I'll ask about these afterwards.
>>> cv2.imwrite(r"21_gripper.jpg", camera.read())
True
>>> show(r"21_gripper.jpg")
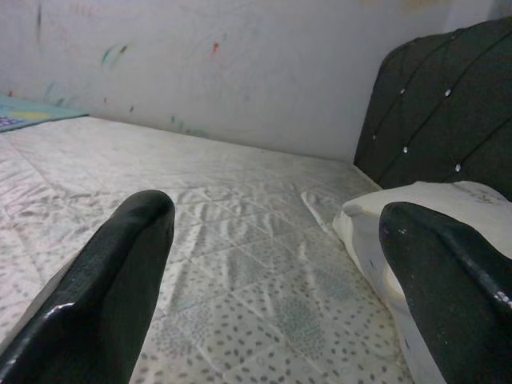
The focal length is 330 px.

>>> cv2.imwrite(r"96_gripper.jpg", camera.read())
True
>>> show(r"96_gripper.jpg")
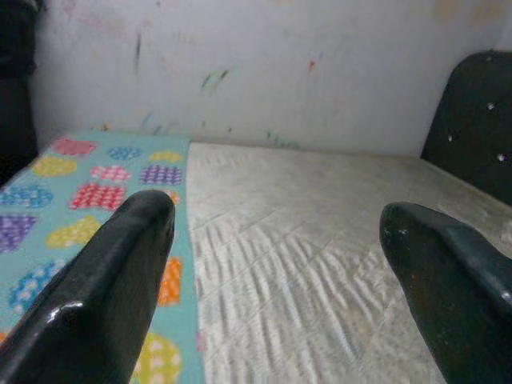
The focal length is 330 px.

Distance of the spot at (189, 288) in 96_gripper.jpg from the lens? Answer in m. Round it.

about 0.62 m

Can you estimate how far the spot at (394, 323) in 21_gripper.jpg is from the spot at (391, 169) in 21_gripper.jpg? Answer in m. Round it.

about 0.72 m

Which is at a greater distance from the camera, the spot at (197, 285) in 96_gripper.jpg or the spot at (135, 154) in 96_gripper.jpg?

the spot at (135, 154) in 96_gripper.jpg

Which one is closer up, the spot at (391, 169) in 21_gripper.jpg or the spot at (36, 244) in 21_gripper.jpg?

the spot at (36, 244) in 21_gripper.jpg

